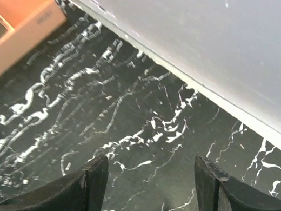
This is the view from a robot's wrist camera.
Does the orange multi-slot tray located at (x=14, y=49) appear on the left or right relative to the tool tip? Should be left.
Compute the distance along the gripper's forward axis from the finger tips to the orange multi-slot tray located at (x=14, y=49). About 27.9 cm along the axis.
